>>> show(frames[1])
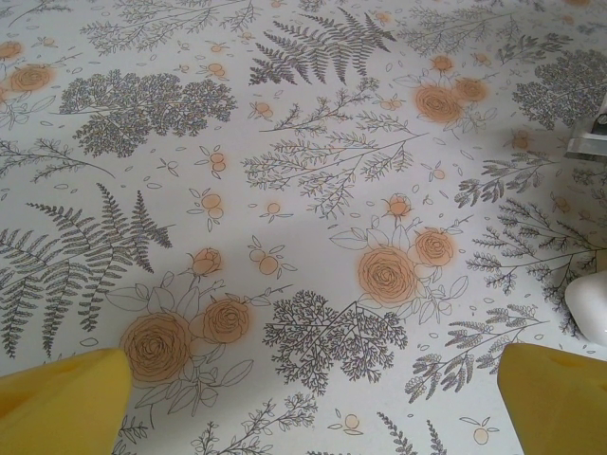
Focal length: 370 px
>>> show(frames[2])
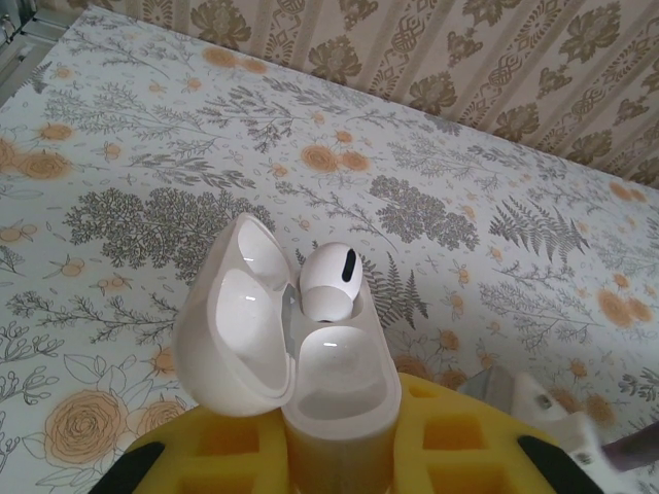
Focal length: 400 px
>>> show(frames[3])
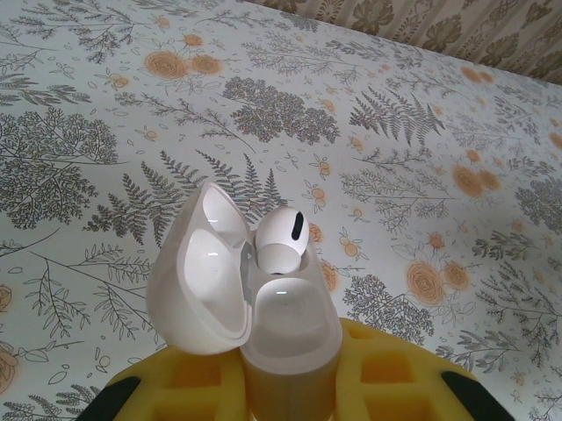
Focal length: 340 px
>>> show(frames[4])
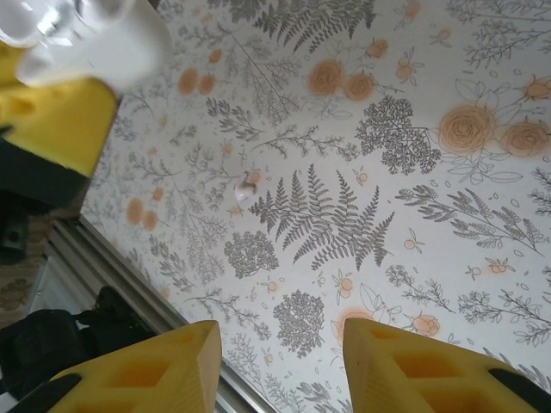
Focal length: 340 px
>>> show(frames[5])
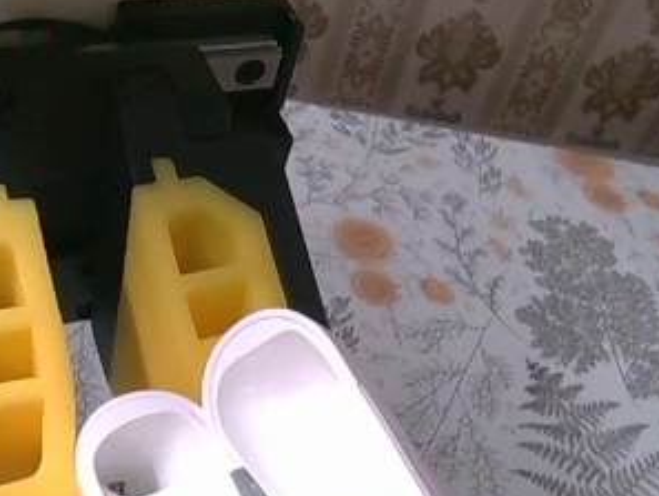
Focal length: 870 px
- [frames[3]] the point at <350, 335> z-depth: 79 mm
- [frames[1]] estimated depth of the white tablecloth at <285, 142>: 285 mm
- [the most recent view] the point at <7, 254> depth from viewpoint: 121 mm
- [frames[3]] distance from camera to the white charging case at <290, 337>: 70 mm
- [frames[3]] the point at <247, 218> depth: 283 mm
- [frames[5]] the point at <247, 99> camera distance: 178 mm
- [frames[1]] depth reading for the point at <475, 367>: 222 mm
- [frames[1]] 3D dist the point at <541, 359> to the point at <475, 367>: 158 mm
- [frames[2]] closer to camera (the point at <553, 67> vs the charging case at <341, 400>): the charging case at <341, 400>
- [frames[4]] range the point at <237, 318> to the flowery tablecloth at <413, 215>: 215 mm
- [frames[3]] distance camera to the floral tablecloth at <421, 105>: 469 mm
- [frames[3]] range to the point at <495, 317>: 322 mm
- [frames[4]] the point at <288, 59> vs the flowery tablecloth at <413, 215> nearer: the flowery tablecloth at <413, 215>
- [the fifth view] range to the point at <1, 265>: 122 mm
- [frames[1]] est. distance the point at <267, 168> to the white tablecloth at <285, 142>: 28 mm
